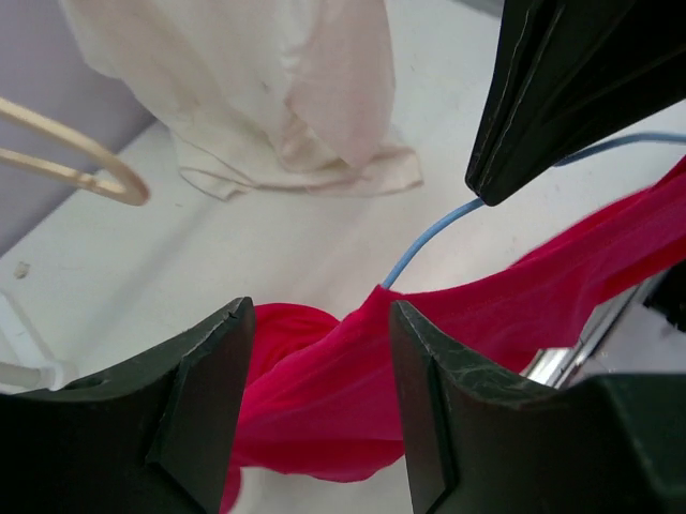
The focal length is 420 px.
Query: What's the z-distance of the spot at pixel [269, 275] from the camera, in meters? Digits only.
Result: 0.589
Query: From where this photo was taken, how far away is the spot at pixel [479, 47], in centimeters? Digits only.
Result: 68.9
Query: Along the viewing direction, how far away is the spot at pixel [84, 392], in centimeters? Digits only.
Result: 6.8
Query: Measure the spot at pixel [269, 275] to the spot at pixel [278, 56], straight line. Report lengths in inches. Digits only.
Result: 11.0
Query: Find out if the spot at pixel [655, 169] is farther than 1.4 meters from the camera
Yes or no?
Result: No.
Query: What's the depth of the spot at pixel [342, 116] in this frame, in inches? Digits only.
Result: 19.1
